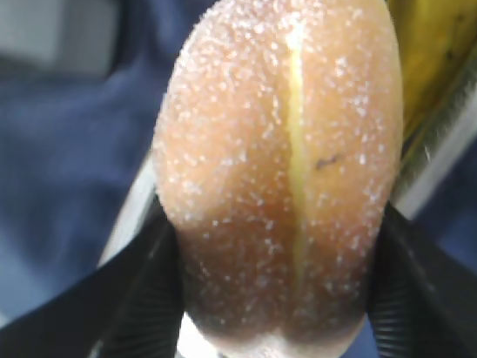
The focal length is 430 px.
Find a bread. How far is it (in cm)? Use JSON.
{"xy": [277, 141], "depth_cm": 8.0}
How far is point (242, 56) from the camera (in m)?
0.081
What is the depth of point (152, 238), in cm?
9.2
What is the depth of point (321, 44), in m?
0.080
